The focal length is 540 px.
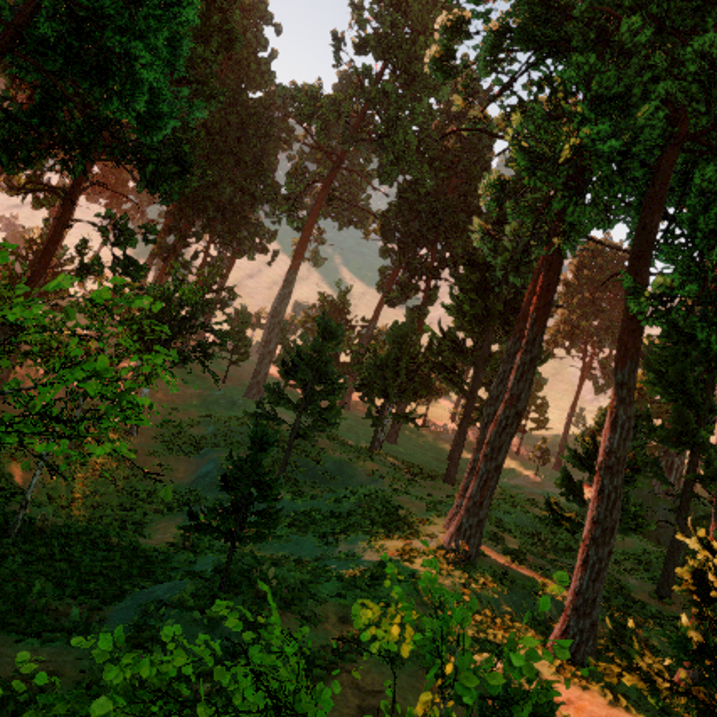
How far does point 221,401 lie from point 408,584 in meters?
28.4

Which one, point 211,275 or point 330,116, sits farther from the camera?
point 211,275

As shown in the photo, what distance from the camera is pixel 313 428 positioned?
2705 cm

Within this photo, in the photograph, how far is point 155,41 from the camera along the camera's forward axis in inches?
512

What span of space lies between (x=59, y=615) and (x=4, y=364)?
7.86m

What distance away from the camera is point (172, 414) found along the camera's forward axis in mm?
36371

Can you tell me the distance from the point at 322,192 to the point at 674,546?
33908mm

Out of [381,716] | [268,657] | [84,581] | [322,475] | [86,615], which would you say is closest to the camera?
[268,657]

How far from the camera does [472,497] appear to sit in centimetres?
1751

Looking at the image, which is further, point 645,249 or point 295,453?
point 295,453

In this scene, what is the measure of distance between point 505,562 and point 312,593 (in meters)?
7.23

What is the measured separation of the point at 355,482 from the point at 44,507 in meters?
14.4

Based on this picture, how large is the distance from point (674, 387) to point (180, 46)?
20.3 m

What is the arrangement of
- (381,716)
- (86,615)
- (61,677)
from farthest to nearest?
(86,615), (381,716), (61,677)

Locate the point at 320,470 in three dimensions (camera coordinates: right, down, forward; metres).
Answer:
(-2.06, 5.93, 30.29)

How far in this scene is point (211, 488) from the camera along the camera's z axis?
26.3m

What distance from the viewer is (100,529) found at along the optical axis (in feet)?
63.4

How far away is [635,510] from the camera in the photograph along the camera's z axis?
17882 millimetres

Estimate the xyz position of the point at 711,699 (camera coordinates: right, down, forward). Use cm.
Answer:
(647, 617, 1061)

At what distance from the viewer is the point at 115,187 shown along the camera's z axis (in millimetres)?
52993

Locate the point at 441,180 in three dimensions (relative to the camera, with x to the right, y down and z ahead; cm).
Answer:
(730, -1567, 4566)

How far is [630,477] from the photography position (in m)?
16.8

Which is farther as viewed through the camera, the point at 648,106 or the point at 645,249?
the point at 645,249
